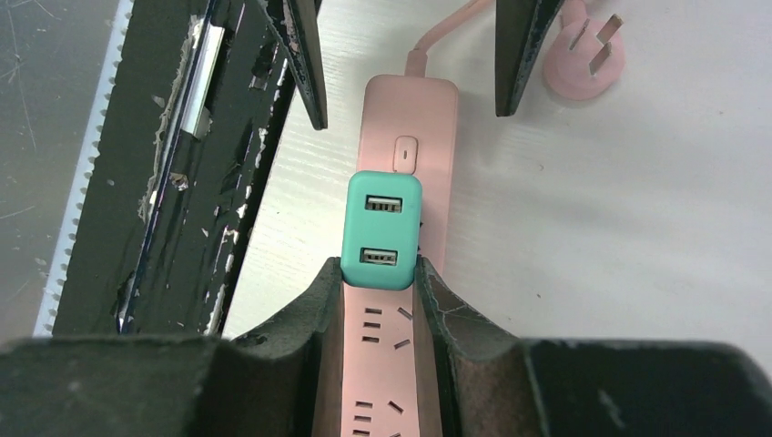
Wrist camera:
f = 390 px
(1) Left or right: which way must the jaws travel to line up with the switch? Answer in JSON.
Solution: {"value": "right"}
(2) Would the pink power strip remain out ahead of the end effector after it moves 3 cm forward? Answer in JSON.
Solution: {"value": true}
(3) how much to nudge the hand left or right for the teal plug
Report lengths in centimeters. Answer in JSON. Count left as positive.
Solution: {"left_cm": -0.1}
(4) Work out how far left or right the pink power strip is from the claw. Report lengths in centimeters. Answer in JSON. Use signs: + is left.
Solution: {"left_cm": -1.4}
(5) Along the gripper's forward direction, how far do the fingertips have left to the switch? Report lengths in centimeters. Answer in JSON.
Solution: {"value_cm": 5.4}
